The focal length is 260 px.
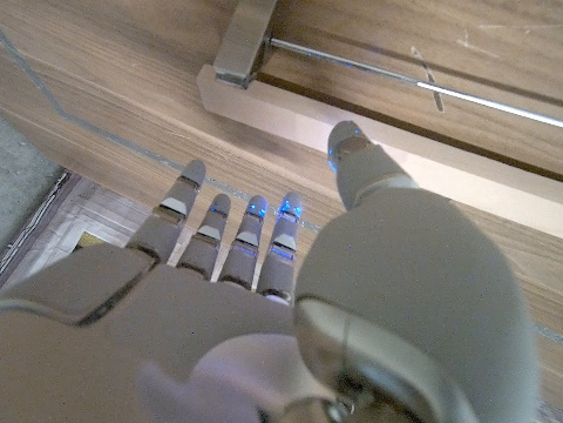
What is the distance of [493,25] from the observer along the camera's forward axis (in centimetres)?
11.4

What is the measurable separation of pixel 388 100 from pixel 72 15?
0.232 metres

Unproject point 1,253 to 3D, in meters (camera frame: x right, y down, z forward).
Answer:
(-0.594, 0.081, 0.492)

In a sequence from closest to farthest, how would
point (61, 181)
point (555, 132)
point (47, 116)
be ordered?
point (555, 132), point (47, 116), point (61, 181)

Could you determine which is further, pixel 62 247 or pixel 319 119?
pixel 62 247

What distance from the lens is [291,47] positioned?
14.7 centimetres

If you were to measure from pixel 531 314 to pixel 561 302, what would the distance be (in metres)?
0.043

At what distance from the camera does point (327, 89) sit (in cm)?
16.2

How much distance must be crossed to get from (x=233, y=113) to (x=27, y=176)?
634 millimetres

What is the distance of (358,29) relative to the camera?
0.429 feet

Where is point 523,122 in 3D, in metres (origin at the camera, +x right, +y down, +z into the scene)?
(0.116, -0.039, 0.140)

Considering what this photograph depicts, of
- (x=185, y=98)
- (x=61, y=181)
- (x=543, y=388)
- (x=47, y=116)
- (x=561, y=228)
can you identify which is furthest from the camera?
(x=61, y=181)

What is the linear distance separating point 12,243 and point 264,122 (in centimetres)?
65.6

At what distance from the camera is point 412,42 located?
0.128m

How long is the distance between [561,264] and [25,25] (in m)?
0.468

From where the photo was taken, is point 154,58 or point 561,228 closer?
point 561,228

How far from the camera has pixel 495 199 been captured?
0.162m

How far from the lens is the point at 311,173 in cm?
23.3

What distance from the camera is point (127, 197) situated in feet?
1.814

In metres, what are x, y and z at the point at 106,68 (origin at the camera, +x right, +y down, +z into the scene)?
(-0.156, -0.116, 0.220)

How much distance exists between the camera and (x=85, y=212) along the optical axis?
1.756 feet

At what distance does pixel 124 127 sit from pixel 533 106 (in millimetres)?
342

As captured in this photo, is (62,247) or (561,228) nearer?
(561,228)
